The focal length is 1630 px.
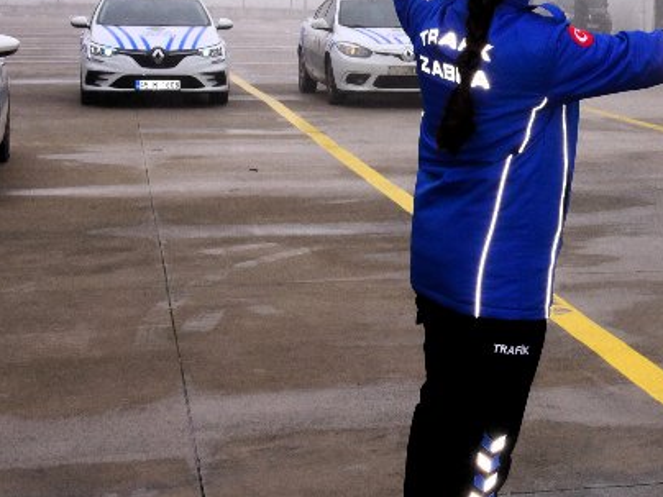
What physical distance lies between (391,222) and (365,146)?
16.0 ft

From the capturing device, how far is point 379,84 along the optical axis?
20264 mm

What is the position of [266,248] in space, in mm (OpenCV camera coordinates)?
(-389, 0, 9781)

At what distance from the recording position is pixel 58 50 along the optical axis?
36.5 meters

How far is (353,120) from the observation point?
1859cm

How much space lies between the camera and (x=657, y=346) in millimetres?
7126

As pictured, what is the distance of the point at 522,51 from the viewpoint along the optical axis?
3.78 m

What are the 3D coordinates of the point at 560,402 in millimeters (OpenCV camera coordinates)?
(871, 587, 6182)

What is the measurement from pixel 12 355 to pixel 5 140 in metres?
6.94

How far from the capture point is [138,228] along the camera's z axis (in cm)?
1054

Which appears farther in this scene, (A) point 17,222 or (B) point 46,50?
(B) point 46,50

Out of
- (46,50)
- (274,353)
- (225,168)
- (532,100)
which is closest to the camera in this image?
(532,100)

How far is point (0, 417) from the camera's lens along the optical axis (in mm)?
6052

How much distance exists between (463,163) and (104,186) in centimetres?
896

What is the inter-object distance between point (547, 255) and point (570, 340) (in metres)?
3.39

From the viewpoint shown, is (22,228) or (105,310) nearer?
(105,310)

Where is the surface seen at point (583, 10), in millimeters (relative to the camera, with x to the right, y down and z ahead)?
(7015, -6628, 45089)

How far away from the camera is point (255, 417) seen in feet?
19.7

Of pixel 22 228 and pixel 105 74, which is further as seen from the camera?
pixel 105 74

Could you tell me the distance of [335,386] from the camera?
647 centimetres

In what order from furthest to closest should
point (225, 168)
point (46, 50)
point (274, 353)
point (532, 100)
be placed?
point (46, 50) > point (225, 168) > point (274, 353) > point (532, 100)

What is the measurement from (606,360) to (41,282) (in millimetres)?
3253

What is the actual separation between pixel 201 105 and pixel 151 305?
12.7 m
